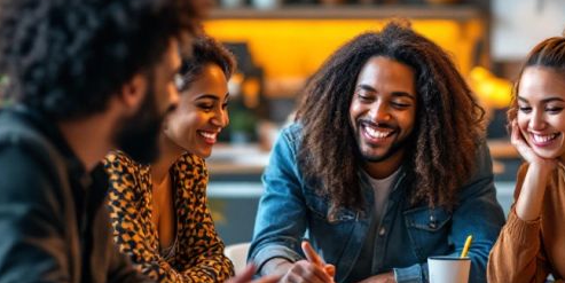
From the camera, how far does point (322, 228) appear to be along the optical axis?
309 cm

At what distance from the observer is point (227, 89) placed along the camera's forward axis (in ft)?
9.69

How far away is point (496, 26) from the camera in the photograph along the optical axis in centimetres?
730

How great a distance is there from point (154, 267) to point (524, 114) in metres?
0.82

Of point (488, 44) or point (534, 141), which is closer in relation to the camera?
point (534, 141)

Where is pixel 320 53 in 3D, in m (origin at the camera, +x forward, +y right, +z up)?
(7.48, 0.21, 0.48)

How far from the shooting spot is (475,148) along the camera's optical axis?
310 centimetres

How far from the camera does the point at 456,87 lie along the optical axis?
10.1 ft

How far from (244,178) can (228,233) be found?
0.26m

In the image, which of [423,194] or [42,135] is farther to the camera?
[423,194]

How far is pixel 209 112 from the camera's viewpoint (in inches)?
114

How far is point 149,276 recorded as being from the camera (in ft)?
8.55

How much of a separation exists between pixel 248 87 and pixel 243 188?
4.20 ft

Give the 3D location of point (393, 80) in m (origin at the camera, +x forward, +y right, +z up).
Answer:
(3.02, 0.24, 0.13)

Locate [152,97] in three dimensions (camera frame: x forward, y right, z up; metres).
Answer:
(1.96, -0.18, 0.06)

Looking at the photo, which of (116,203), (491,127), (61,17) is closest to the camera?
(61,17)

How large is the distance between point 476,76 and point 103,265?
5028mm

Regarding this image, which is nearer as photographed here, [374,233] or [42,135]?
[42,135]

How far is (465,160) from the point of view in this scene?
3.05m

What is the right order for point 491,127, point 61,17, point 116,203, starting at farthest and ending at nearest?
point 491,127 → point 116,203 → point 61,17

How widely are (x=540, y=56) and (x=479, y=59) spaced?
452 centimetres

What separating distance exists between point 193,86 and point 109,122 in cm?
91

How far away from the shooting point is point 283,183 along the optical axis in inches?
121
